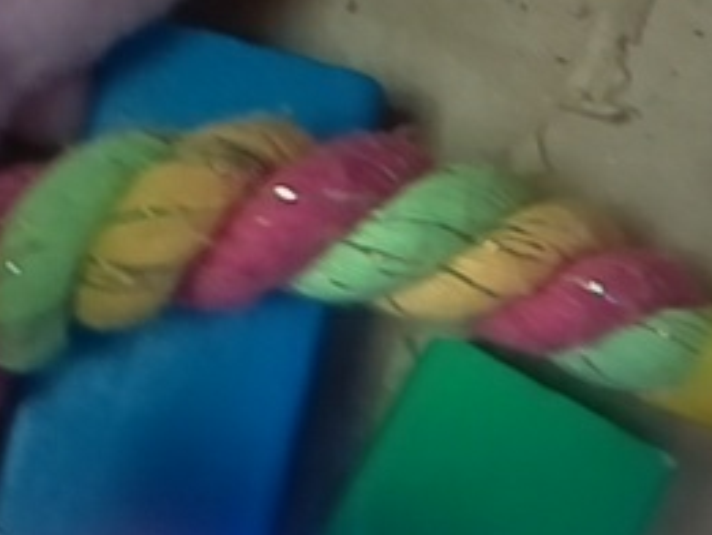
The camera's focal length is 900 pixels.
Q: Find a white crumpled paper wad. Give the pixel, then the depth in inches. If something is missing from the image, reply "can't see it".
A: can't see it
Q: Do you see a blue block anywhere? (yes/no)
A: Yes
